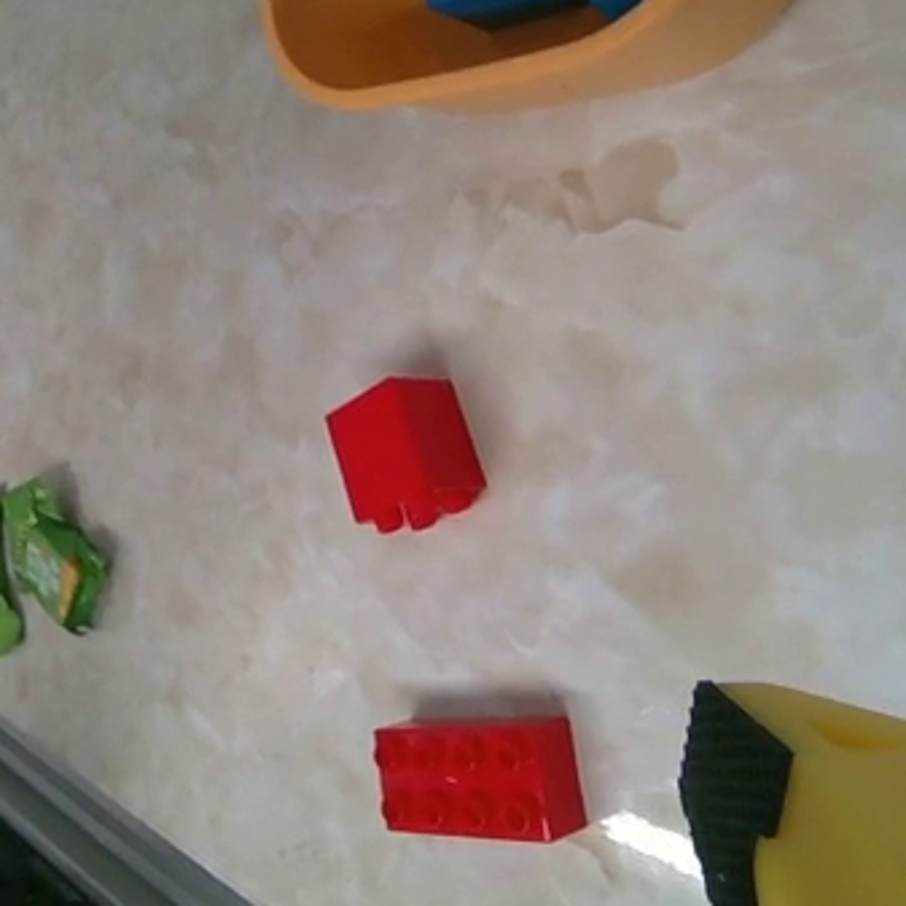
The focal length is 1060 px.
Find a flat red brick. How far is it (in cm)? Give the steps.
Location: (479, 780)
Edge pixels: (478, 722), (483, 837)
Span in the image = sqrt((483 - 478)^2 + (837 - 722)^2) = 115 px
True span ≈ 3.2 cm
Distance = focal length * true span / span in the image = 1060 * 3.2 / 115 = 29.5 cm
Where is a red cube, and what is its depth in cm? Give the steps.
Location: (404, 453)
Edge pixels: (381, 382), (429, 524)
Span in the image = sqrt((429 - 381)^2 + (524 - 382)^2) = 150 px
True span ≈ 4.7 cm
Distance = focal length * true span / span in the image = 1060 * 4.7 / 150 = 33.2 cm
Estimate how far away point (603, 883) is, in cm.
30.1
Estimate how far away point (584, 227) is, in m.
0.323
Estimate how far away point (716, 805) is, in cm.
8.7
